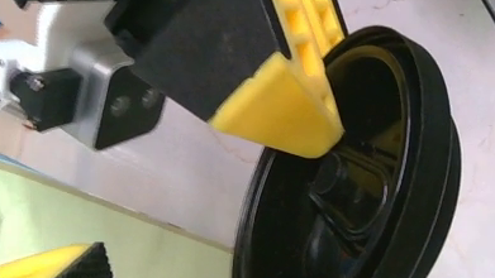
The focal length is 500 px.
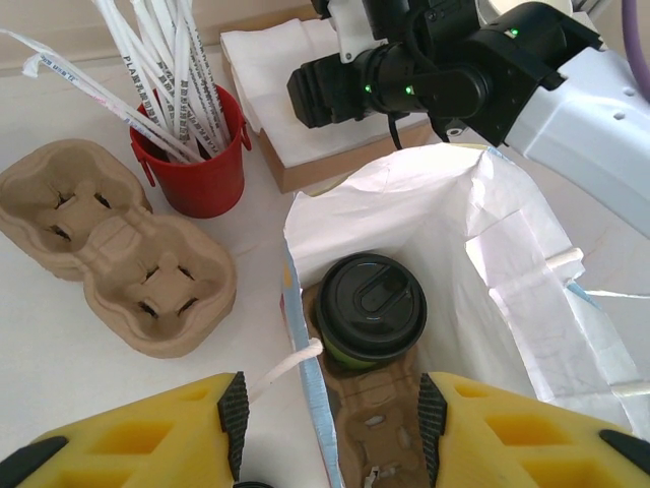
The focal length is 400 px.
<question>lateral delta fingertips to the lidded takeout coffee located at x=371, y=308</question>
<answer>3.3 cm to the right</answer>
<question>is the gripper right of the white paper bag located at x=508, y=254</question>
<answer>No</answer>
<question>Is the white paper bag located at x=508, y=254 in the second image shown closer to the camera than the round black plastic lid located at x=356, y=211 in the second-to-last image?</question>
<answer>No</answer>
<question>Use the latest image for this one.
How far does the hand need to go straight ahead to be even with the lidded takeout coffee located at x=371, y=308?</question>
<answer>19.1 cm</answer>
